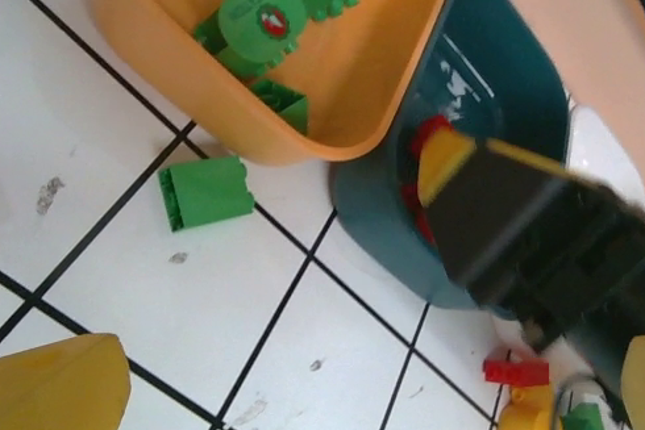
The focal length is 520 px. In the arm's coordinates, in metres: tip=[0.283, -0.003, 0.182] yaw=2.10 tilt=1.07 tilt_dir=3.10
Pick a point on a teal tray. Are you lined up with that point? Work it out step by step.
Teal tray: pixel (502, 75)
Spot straight below the gripper: (74, 365)
Error right in the image ≈ 0.293 m
Error up in the image ≈ 0.243 m
Image right, in the arm's axes = (cos(yaw), sin(yaw)) = (cos(2.10), sin(2.10)) = (-0.505, 0.863)
Image up, in the arm's axes = (-sin(yaw), cos(yaw)) = (-0.863, -0.505)
Move = error right × image right + error up × image up = 0.293 × (-0.505, 0.863) + 0.243 × (-0.863, -0.505) = (-0.358, 0.130) m
New position = tip + move = (0.283, -0.003) + (-0.358, 0.130) = (-0.075, 0.127) m
Length of the move = √((-0.358)² + 0.130²) = 0.381 m
Lined up (within 0.02 m)? 0.381 ≥ 0.02, so no
